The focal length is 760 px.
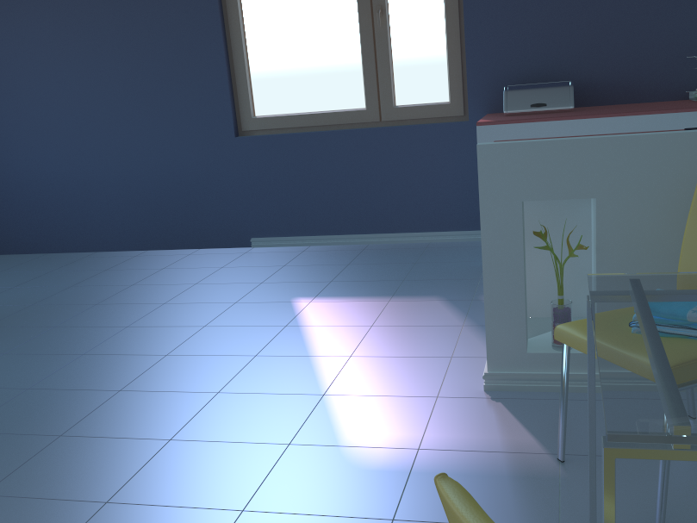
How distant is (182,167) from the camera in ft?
16.4

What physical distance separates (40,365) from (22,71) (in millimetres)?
2746

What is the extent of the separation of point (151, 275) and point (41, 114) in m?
1.52

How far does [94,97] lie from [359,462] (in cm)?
375

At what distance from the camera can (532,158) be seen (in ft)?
7.46

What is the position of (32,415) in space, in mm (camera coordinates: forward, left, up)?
(2646, 1084, -530)

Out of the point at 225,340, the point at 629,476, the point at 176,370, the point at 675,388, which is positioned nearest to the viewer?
the point at 675,388

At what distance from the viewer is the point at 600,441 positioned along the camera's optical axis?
208 cm

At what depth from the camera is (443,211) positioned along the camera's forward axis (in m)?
4.63

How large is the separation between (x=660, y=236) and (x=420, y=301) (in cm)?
144

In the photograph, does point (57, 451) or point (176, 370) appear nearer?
point (57, 451)

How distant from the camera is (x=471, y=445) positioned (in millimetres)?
2133

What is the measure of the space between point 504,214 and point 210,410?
1.15 metres

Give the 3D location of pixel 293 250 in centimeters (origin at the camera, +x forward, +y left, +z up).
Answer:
(482, 35, 7)

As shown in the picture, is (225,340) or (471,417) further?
(225,340)

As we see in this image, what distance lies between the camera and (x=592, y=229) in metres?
2.56

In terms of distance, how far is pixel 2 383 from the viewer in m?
2.98

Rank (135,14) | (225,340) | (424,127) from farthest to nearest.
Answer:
(135,14)
(424,127)
(225,340)

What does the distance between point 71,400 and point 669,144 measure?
216 cm

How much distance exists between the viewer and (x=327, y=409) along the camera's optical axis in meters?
2.46

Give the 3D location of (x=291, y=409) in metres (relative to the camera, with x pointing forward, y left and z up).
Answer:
(2.49, 0.19, -0.48)

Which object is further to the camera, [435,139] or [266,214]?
[266,214]

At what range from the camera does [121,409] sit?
2623 millimetres
